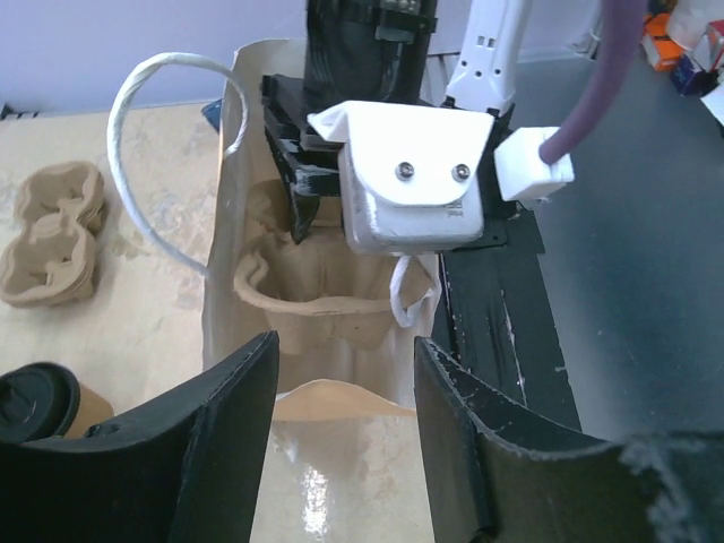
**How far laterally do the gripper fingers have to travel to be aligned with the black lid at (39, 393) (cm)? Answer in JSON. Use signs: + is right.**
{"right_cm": -28.6}

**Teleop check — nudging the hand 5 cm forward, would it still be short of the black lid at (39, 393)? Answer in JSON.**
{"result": true}

